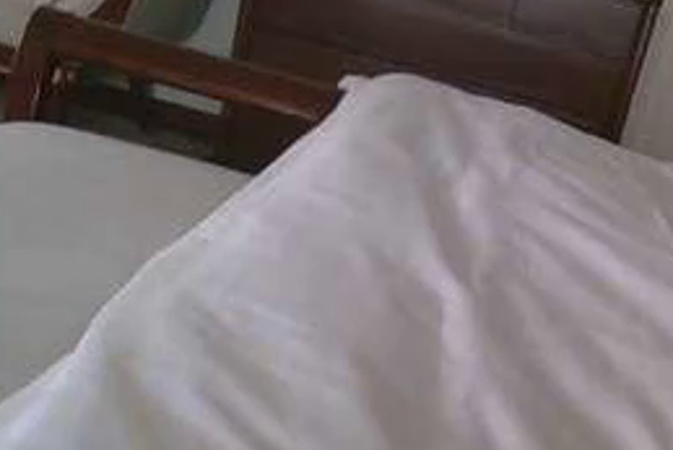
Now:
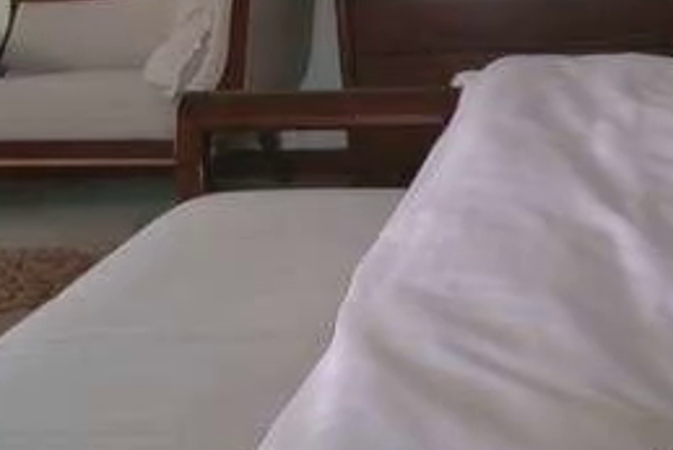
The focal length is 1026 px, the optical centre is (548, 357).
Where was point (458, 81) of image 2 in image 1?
[345, 84]
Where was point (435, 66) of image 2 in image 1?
[329, 61]
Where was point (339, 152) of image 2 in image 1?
[212, 118]
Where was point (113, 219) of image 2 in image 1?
out of view
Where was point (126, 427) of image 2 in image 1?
out of view
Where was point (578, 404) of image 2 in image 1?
out of view
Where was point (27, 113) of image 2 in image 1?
out of view
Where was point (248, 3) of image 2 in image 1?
out of view
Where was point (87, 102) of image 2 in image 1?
out of view
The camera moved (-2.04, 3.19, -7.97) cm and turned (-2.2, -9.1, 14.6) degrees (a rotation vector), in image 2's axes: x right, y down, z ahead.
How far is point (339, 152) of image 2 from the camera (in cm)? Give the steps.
Match in image 1: (212, 118)
Lens distortion: small
With the camera's turn undone = (212, 118) rotated by (2.2, 9.1, -14.6) degrees = (330, 157)
Disparity in x = 330 - 339 = -9 px, too small to triangulate
Depth ≈ 334.7 cm
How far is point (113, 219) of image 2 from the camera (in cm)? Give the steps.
Match in image 1: out of view, so can't triangulate
Depth ≈ 312.7 cm
